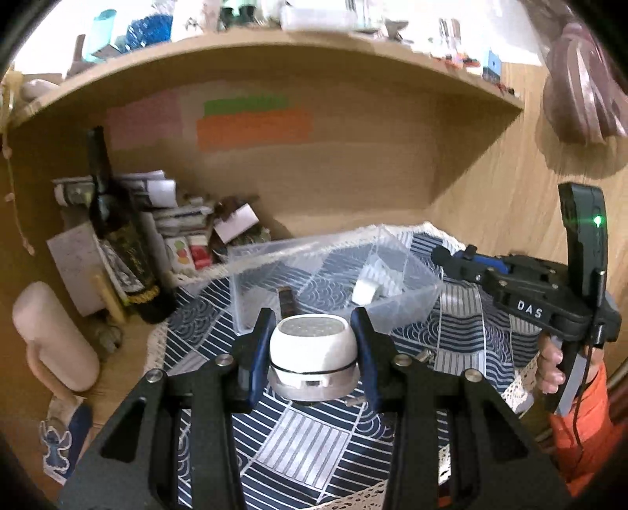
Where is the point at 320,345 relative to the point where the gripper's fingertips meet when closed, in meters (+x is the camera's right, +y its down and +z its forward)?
(0.003, 0.000, -0.046)

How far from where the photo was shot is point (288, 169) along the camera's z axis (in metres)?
0.430

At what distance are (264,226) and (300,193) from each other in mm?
97

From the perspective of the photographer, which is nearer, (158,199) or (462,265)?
(462,265)

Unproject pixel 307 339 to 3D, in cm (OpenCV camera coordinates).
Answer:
(-0.3, 3.2, 8.7)

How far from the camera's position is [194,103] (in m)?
0.311

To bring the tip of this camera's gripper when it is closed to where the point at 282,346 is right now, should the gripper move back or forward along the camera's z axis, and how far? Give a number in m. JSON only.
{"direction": "back", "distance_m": 0.044}

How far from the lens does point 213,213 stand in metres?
0.369

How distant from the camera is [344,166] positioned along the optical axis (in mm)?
457

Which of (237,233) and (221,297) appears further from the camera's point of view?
(237,233)

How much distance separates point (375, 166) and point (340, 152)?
0.088 meters

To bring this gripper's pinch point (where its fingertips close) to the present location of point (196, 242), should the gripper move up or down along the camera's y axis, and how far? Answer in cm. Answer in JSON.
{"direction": "up", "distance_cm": 5.1}

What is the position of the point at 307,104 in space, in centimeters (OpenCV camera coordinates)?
(-1.1, -26.3, 36.9)

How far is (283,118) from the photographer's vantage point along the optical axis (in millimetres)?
373

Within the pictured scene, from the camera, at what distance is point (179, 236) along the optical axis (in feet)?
1.049

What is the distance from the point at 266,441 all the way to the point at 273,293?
22.1 cm

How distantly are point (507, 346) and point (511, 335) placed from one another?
0.094ft

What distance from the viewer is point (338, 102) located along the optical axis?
0.379m

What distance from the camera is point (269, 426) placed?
0.197 m

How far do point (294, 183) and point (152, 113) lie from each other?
0.306 m

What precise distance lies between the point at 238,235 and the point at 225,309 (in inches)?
5.34

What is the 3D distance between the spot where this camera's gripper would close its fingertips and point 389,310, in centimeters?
16.9

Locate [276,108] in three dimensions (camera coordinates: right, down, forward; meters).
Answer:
(-0.065, -0.250, 0.359)

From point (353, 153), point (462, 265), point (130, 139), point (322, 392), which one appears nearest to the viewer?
point (322, 392)

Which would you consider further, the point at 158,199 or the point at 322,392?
the point at 158,199

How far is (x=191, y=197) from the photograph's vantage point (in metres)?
0.370

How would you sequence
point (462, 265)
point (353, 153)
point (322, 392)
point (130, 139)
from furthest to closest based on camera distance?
point (353, 153)
point (130, 139)
point (462, 265)
point (322, 392)
